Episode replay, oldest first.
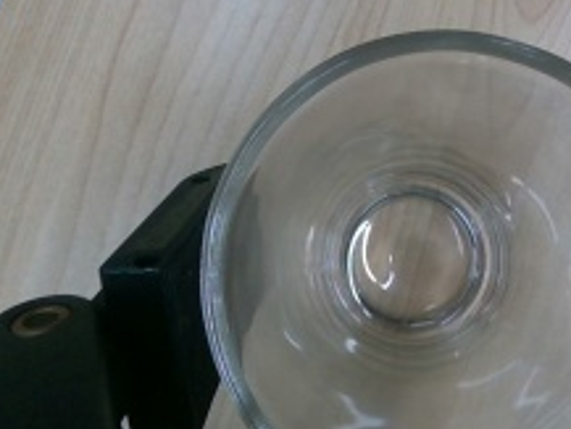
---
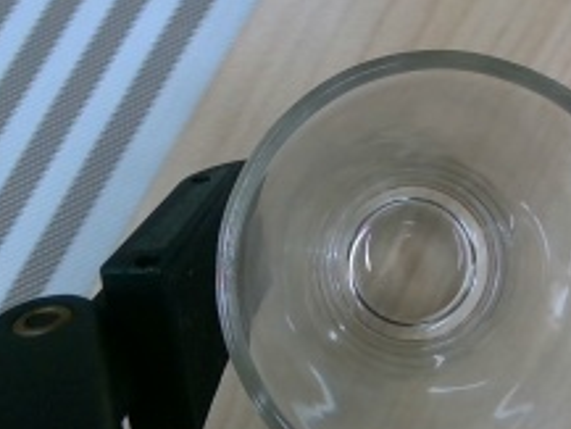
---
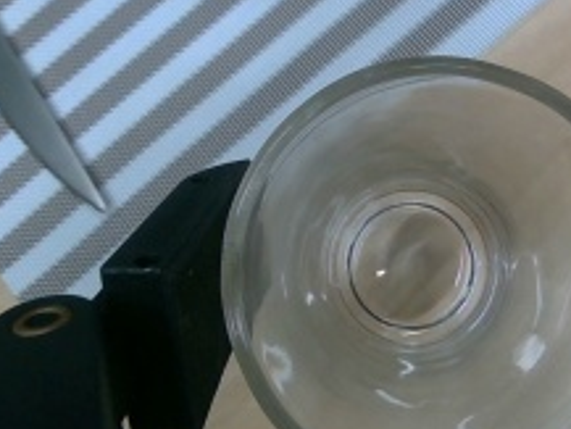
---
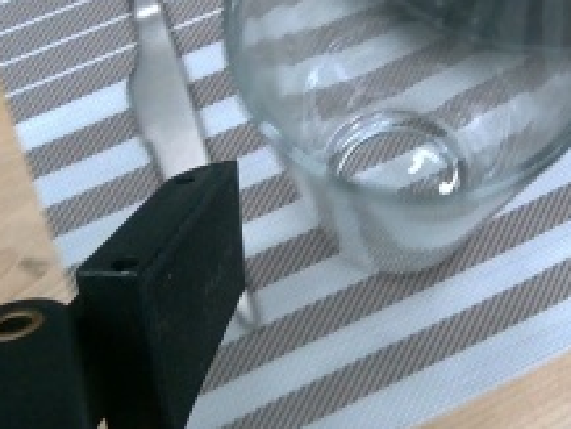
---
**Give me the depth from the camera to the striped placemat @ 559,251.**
17.9 cm

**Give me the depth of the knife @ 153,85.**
21.1 cm

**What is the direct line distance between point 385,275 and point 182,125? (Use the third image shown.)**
10.7 cm

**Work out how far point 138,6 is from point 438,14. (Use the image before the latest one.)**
12.3 cm

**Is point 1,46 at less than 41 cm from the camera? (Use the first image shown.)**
yes

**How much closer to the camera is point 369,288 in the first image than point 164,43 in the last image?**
3.7 cm

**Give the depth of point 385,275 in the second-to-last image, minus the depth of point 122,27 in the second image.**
-4.8 cm

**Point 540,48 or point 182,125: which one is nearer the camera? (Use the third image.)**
point 540,48

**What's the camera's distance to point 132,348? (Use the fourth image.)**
7.5 cm

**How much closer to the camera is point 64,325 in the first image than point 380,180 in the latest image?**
11.4 cm

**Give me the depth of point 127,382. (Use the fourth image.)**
7.7 cm

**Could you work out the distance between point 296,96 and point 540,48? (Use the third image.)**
9.6 cm

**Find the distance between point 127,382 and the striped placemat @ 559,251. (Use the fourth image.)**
15.0 cm

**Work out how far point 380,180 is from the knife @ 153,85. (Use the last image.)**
8.8 cm

